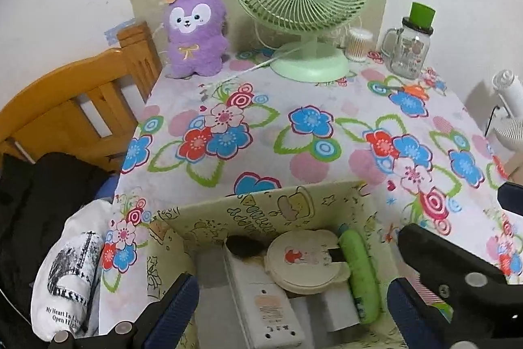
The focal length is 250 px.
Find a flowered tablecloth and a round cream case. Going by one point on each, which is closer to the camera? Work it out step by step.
Flowered tablecloth: at (329, 151), depth ~ 35.8 cm
Round cream case: at (307, 261), depth ~ 23.1 cm
Depths: 23.1 < 35.8
Answer: round cream case
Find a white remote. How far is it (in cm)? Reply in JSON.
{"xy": [266, 310], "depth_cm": 19.0}
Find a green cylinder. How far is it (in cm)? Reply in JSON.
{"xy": [364, 281], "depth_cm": 19.9}
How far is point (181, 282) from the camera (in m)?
0.10
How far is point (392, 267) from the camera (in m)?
0.18
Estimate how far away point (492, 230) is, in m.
0.30
